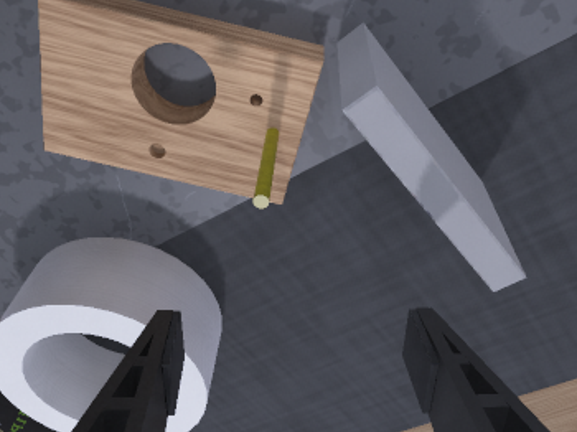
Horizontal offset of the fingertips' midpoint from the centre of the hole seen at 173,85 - 6.5 centimetres
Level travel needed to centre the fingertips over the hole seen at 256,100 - 4.1 centimetres
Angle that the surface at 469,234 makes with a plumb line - 90°
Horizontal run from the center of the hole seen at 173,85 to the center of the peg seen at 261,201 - 4.3 centimetres
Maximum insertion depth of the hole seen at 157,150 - 0.4 centimetres
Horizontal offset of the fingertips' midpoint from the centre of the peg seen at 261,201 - 2.5 centimetres
